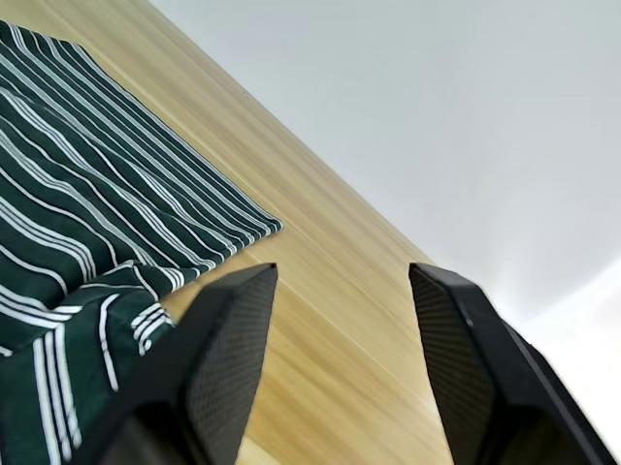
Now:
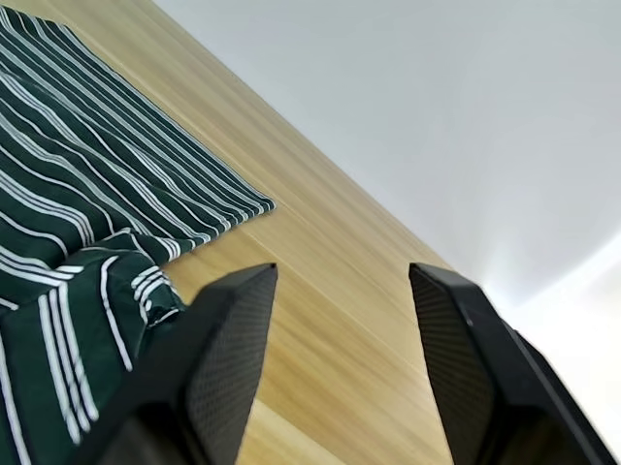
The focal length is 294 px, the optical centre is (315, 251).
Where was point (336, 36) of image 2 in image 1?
[343, 53]
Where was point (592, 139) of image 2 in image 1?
[602, 157]
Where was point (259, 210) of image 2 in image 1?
[266, 232]
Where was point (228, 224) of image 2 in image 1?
[234, 248]
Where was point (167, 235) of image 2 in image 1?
[172, 264]
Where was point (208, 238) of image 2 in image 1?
[213, 265]
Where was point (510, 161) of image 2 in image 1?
[519, 178]
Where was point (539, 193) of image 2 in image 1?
[547, 210]
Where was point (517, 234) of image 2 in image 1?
[525, 252]
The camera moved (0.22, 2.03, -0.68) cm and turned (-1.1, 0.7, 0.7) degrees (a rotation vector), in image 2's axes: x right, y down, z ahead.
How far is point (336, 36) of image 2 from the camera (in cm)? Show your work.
Match in image 1: (343, 53)
Lens distortion: small
Without the rotation = (343, 53) rotated by (1.1, -0.7, -0.7) degrees = (337, 45)
Disparity in y = 45 − 36 = 9 px, too small to triangulate
Estimated depth ≈ 54.6 cm
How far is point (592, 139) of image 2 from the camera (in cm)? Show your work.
Match in image 1: (602, 157)
Lens distortion: small
Without the rotation = (602, 157) rotated by (1.1, -0.7, -0.7) degrees = (596, 148)
Disparity in y = 148 − 139 = 9 px, too small to triangulate
Estimated depth ≈ 56.8 cm
